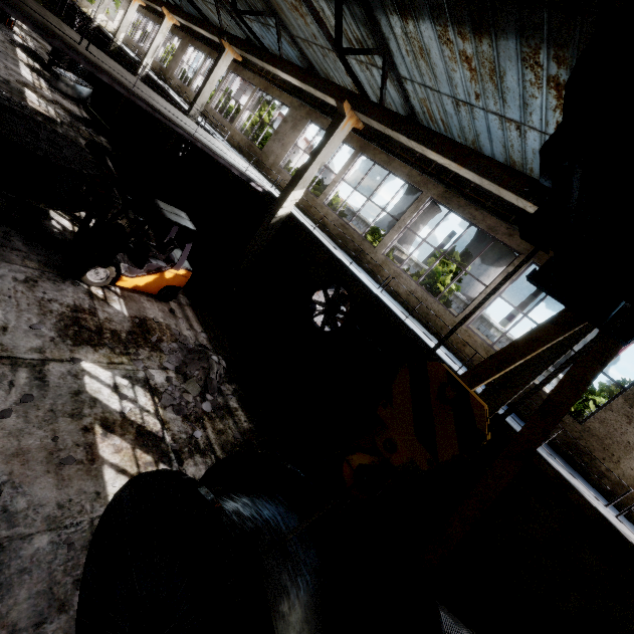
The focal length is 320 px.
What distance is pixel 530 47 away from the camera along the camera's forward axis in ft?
20.0

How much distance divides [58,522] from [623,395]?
1131 centimetres

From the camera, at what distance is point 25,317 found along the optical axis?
5989 millimetres

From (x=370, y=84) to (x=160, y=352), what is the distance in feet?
41.0

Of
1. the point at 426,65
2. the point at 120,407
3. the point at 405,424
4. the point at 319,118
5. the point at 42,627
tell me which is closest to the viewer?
the point at 405,424

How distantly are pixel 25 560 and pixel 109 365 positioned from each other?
3.41 m

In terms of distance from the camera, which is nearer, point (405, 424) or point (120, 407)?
point (405, 424)

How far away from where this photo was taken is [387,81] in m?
11.3

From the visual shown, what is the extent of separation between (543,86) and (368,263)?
6962 mm

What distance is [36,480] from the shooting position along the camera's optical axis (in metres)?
4.22

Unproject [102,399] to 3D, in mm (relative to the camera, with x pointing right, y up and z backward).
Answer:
(-3831, -1474, -5733)

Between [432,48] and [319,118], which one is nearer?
[432,48]

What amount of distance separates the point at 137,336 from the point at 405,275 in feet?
28.3

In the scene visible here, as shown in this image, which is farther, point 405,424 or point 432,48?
point 432,48

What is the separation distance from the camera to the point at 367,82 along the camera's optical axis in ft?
41.4

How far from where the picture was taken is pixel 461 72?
26.6 ft

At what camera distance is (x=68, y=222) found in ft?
30.6

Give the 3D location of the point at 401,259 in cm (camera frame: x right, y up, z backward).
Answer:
(1658, 1128, -6350)

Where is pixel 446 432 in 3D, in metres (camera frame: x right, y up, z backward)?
(0.65, -0.58, -1.61)

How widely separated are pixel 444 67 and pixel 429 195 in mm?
3877

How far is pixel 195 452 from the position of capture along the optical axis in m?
6.15

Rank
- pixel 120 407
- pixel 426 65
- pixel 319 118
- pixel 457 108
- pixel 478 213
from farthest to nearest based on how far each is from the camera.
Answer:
pixel 319 118 → pixel 478 213 → pixel 457 108 → pixel 426 65 → pixel 120 407

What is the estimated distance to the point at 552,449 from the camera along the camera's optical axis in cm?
824
